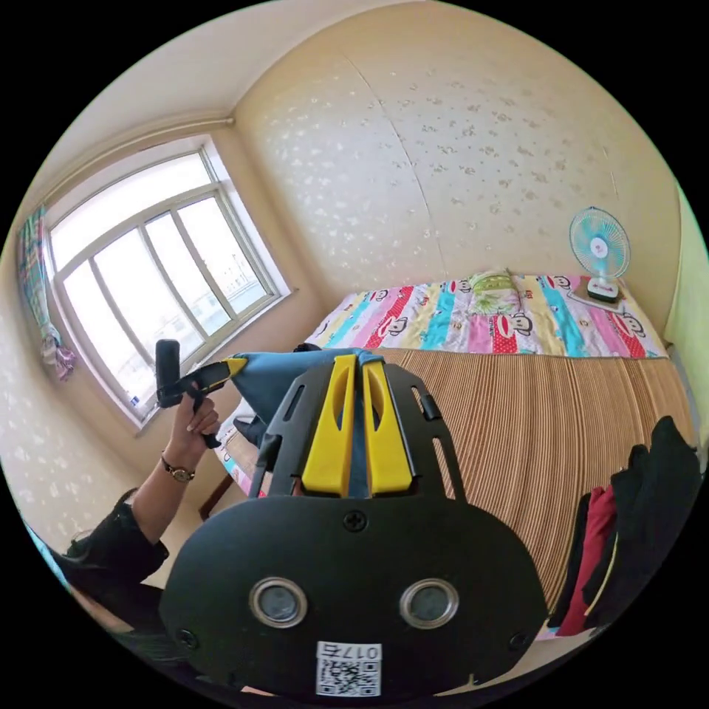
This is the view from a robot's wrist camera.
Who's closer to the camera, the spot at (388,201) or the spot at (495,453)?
the spot at (495,453)
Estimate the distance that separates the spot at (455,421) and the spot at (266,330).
1.70 m
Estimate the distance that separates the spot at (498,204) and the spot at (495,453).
1.35 m
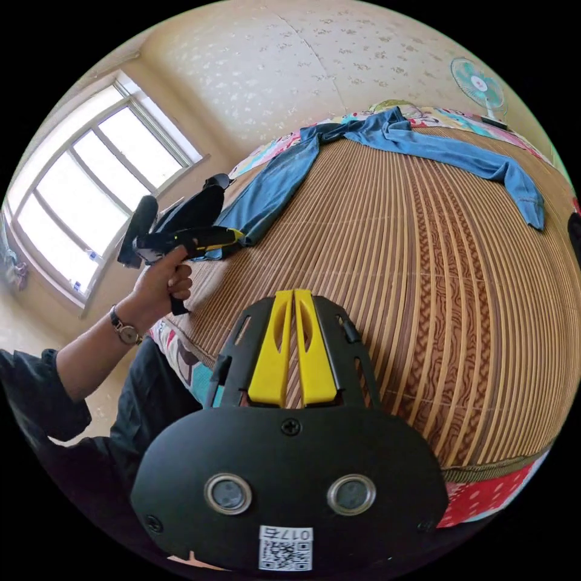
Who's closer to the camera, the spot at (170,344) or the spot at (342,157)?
the spot at (170,344)
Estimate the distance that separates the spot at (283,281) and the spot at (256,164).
0.98 m
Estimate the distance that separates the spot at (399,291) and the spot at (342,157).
0.42 m
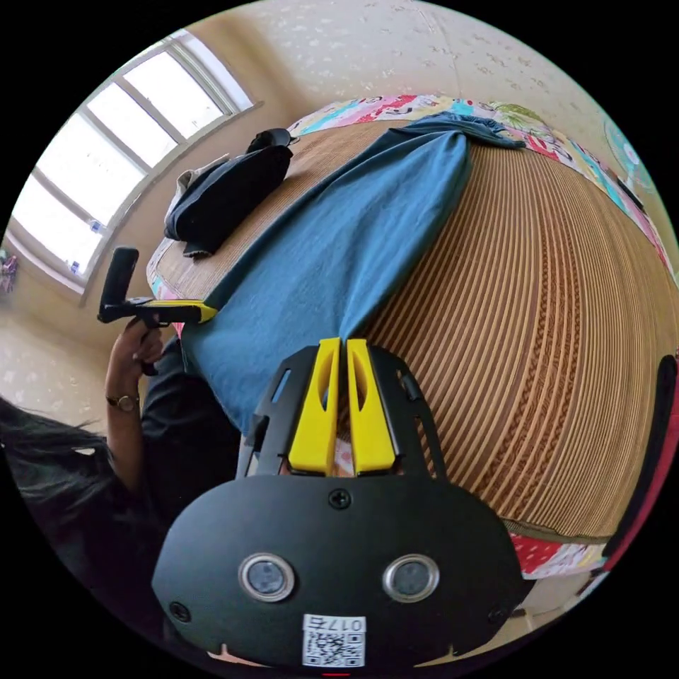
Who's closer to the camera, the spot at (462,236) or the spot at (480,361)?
the spot at (480,361)
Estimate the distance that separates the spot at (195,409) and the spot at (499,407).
0.49 m
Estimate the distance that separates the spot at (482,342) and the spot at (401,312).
0.09 m
